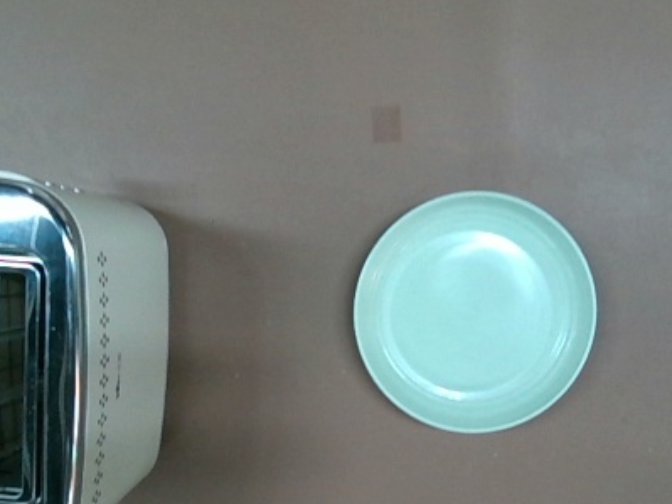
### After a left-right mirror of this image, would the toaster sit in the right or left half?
Right.

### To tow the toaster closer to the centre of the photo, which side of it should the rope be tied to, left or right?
Right.

